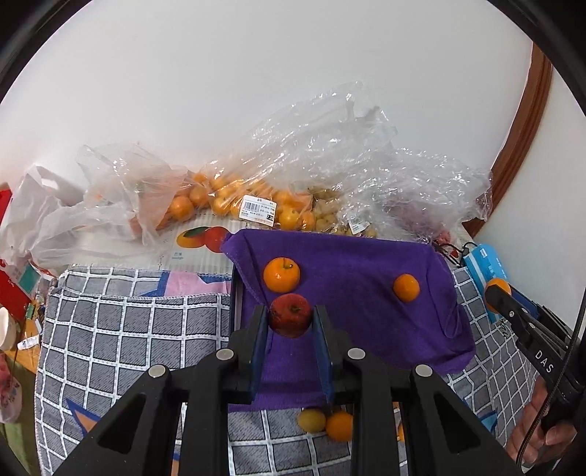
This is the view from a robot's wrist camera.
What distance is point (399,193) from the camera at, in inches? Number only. 12.1
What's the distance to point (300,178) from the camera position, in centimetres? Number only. 33.4
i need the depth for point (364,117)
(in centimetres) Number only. 32.6
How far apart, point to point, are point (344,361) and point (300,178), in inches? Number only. 12.0
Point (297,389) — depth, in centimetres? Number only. 20.2
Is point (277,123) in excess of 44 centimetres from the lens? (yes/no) no
